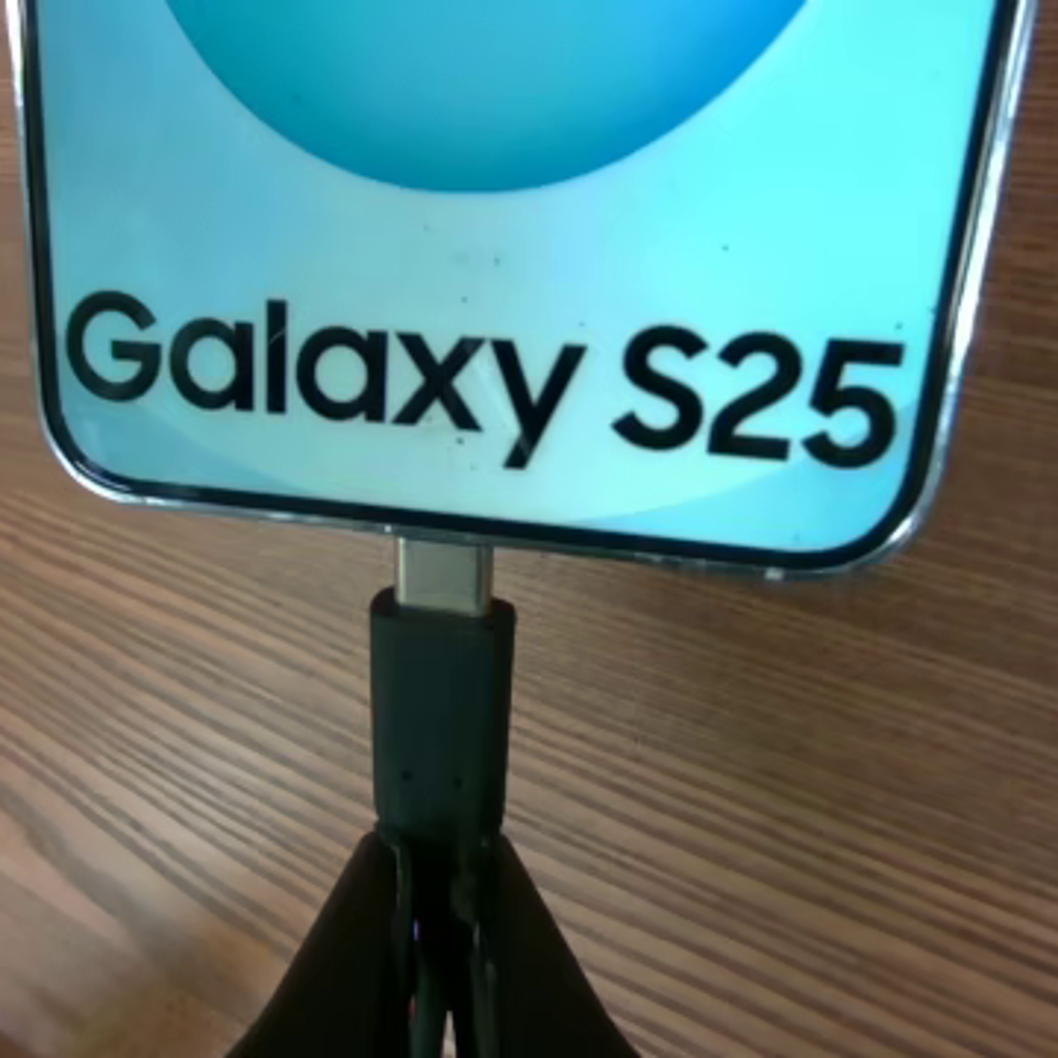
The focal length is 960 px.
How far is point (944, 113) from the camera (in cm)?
6.2
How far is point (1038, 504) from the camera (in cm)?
21.4
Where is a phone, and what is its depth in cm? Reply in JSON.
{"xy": [509, 265], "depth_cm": 6.9}
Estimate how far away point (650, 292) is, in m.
0.068
